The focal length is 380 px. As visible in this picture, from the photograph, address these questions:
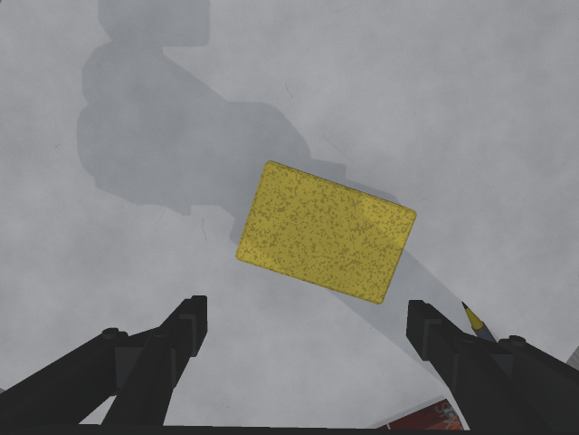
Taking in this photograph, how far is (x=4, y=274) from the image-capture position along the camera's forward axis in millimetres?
266

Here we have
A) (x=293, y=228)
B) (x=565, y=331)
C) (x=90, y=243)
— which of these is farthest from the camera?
(x=565, y=331)

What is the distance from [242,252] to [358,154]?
0.104 metres

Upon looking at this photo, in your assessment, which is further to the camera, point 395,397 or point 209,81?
point 395,397

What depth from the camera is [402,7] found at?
247 mm

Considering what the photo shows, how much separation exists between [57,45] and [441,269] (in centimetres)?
30.2

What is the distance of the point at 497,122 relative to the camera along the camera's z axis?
0.856 ft

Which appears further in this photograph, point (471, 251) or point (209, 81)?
point (471, 251)

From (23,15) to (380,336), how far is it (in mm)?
325

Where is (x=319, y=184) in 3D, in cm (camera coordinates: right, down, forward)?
(1.9, -2.0, 23.4)

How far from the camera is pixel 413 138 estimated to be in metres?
0.261

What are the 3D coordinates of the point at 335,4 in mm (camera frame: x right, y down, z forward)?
(30, -139, 245)

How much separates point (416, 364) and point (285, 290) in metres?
0.117

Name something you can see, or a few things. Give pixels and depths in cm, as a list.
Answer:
- sponge [325, 233]: 23.9 cm

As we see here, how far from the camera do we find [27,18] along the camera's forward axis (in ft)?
0.788

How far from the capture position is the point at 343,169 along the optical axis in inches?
10.33

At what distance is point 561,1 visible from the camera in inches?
9.84

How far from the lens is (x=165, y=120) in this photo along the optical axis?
253mm
